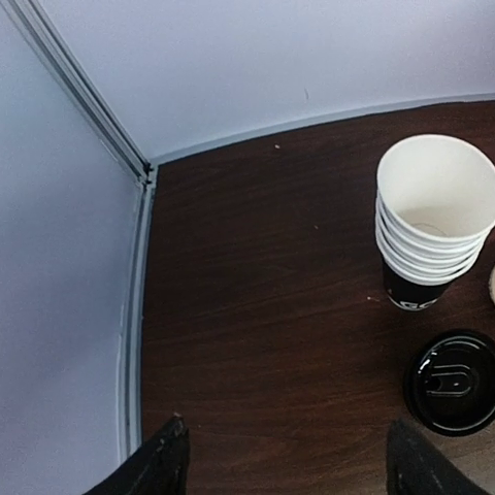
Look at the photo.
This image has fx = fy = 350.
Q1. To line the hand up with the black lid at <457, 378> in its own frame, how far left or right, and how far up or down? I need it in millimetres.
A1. 143 right; 111 down

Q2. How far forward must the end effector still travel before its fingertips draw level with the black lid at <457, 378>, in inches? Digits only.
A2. 5.1

